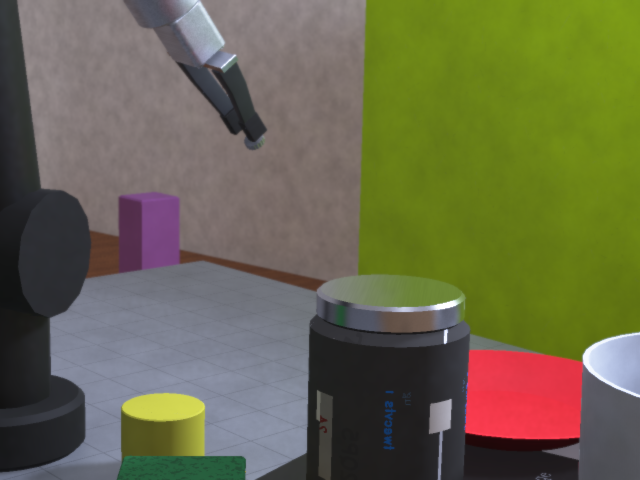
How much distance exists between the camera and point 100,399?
34.06 inches

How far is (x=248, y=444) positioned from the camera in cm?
78.1

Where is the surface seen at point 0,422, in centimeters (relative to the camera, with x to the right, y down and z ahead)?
(-19.7, 11.2, 71.7)

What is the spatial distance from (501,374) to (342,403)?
319 millimetres

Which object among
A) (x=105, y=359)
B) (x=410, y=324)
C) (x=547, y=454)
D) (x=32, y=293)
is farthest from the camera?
(x=105, y=359)

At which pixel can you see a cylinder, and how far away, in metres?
(163, 426), 0.695 metres

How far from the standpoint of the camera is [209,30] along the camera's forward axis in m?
1.003

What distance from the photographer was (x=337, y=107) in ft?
13.690

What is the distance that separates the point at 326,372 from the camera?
2.044 feet

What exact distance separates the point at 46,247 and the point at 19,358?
7.4 cm

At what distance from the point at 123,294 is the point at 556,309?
0.490 metres

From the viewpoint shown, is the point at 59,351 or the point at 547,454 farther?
the point at 59,351

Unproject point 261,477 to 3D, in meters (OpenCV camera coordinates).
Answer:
(-0.036, 0.148, 0.724)

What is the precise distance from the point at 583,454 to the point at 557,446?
0.123 m

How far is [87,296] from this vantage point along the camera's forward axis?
1178 millimetres

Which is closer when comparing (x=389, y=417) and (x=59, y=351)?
(x=389, y=417)

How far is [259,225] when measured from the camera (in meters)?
4.505

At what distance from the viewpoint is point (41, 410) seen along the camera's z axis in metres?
0.734
